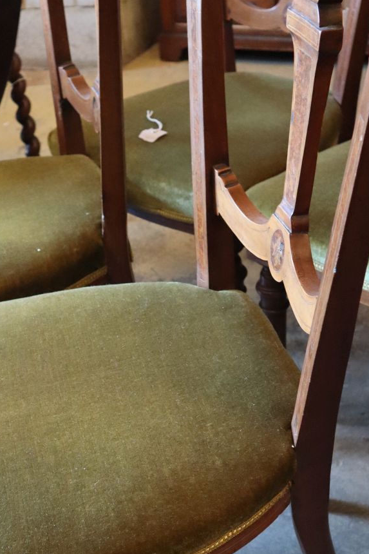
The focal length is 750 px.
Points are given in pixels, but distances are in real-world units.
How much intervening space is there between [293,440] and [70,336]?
0.93ft

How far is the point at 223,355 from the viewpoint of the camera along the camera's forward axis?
84 centimetres

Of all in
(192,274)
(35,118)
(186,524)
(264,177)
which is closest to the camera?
(186,524)

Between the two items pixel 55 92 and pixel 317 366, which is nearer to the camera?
pixel 317 366

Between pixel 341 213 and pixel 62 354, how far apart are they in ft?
1.19

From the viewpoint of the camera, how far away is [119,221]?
115 centimetres

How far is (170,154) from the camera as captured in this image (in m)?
1.32

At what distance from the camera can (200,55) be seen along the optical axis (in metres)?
0.89

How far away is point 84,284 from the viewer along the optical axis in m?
1.14

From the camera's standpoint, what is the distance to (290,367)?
852mm

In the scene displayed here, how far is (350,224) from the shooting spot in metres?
0.64

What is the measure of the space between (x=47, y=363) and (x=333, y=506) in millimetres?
591

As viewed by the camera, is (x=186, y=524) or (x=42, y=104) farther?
(x=42, y=104)

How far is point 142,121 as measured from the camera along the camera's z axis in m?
1.44

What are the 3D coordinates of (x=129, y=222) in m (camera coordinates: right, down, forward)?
(-0.15, -0.15, 2.10)

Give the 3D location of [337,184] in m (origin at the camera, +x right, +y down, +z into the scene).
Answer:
(0.22, -0.13, 1.10)

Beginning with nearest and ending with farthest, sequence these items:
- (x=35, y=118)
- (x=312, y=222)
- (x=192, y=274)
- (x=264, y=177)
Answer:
1. (x=312, y=222)
2. (x=264, y=177)
3. (x=192, y=274)
4. (x=35, y=118)

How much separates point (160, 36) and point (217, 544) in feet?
9.15

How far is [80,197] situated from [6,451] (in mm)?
570

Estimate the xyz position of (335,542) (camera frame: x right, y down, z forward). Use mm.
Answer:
(228, 400, 1132)

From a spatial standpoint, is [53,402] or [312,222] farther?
[312,222]

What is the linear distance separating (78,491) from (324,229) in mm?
508

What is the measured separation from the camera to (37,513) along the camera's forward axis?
2.20ft
